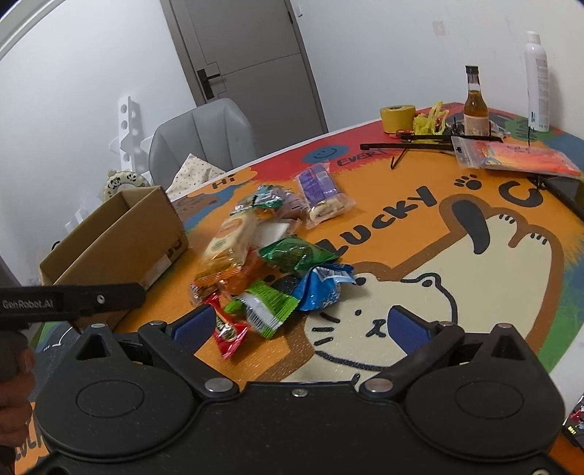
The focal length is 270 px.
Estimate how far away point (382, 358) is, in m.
0.175
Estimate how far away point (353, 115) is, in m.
1.537
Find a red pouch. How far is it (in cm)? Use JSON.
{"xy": [230, 334], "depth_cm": 21.0}
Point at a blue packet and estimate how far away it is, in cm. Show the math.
Location: (317, 291)
Endpoints: (293, 296), (352, 275)
Size in pixels = √((352 − 293)² + (296 − 275)²) = 63 px
Real size ≈ 5.2 cm
Distance from the camera = focal length × real size / size in pixels = 270 × 5.2 / 63 = 22.3 cm
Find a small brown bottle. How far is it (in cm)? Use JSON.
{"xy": [475, 107], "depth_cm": 37.1}
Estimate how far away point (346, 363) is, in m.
0.181
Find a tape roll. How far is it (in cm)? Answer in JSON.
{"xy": [396, 117], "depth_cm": 49.8}
